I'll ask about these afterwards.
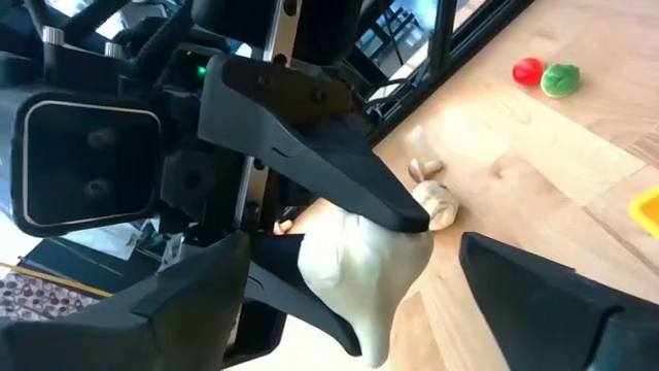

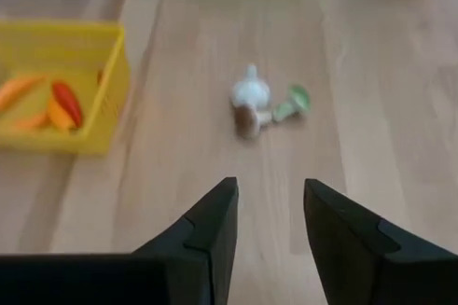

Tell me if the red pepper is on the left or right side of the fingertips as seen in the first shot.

right

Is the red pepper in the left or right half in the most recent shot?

left

